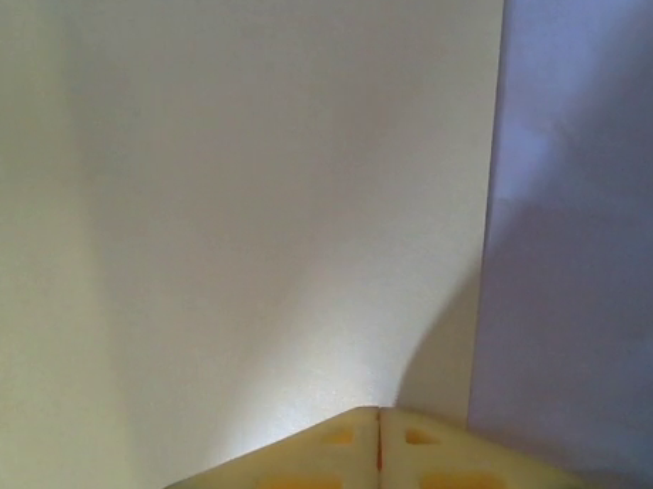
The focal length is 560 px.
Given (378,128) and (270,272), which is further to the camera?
(270,272)

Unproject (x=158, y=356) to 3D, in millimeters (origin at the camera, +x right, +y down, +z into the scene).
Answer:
(-36, 24, 126)

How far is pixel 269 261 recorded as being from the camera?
99 millimetres

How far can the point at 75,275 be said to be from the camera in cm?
13.6

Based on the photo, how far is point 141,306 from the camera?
0.124 m

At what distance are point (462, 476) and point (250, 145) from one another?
6.0cm

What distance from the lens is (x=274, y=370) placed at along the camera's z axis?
0.106 meters

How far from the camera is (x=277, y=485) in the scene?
0.073m

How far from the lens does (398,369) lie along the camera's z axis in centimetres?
9.0

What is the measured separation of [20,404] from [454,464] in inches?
5.76

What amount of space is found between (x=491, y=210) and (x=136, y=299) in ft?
0.271

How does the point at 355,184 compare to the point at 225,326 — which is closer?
the point at 355,184

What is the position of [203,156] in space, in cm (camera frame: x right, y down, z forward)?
(-2.2, -1.6, 10.1)

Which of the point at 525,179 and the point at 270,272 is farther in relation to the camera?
the point at 270,272

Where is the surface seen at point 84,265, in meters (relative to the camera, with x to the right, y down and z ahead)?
(-0.055, 0.005, 0.133)

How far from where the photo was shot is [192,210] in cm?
10.7

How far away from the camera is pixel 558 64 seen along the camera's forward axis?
0.064 m

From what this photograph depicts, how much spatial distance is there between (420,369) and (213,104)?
5.6 cm

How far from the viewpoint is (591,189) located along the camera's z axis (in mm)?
65
